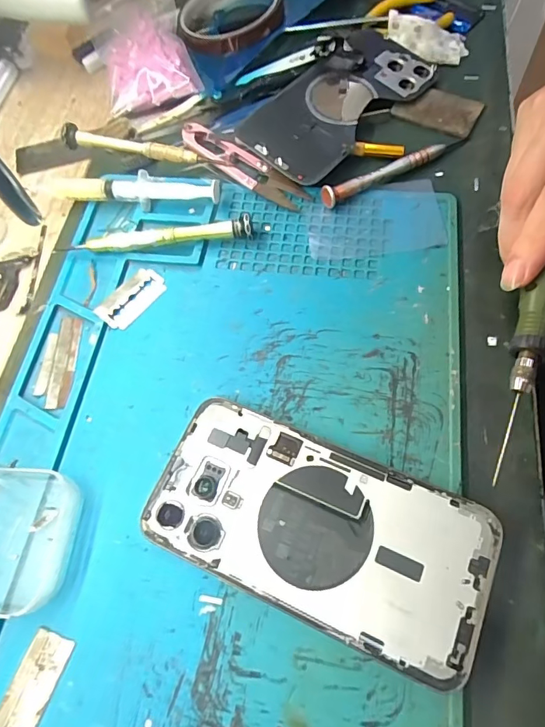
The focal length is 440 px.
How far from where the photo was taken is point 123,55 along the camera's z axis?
0.345m

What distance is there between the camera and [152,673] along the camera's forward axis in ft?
0.676

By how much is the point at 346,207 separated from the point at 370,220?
1.8cm

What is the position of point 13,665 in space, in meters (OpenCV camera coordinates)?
(-0.114, 0.134, 0.213)

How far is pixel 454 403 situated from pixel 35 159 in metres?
0.348

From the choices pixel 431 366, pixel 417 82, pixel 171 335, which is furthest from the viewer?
pixel 417 82

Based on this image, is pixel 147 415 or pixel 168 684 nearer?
pixel 168 684

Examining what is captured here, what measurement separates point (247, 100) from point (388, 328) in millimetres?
212

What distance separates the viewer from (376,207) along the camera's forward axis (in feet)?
0.926

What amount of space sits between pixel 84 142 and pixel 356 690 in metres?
0.355

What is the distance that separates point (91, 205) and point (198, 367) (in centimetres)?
14.6

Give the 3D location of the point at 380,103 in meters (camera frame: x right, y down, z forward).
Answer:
(0.078, -0.186, 0.304)

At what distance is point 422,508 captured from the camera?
205mm

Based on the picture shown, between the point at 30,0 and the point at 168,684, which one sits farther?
the point at 30,0

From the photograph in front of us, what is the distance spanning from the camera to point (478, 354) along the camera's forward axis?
0.782ft

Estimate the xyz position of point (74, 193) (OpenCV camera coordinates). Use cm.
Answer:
(-13.1, -11.4, 30.2)

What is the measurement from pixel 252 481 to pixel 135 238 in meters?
0.167

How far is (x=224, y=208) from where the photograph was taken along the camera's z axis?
300 millimetres

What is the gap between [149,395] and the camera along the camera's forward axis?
0.256 meters

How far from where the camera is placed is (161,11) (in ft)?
1.189

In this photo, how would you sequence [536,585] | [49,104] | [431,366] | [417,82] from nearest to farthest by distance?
[536,585] → [431,366] → [417,82] → [49,104]

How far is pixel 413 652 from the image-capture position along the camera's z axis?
0.185 meters

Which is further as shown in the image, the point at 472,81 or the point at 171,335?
the point at 472,81
